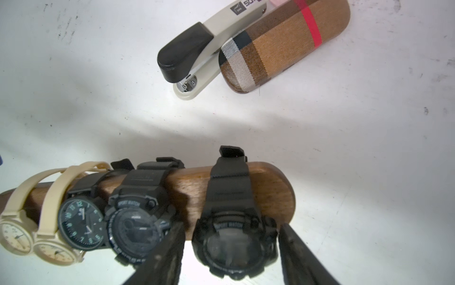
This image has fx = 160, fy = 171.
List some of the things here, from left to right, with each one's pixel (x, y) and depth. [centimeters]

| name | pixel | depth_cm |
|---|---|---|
| beige wristwatch | [48, 245] | 11.4 |
| black analog watch | [81, 223] | 11.0 |
| black analog watch | [139, 212] | 9.8 |
| stapler | [189, 62] | 17.2 |
| black analog watch | [231, 237] | 8.7 |
| brown plaid glasses case | [261, 52] | 17.8 |
| wooden watch stand | [274, 196] | 11.1 |

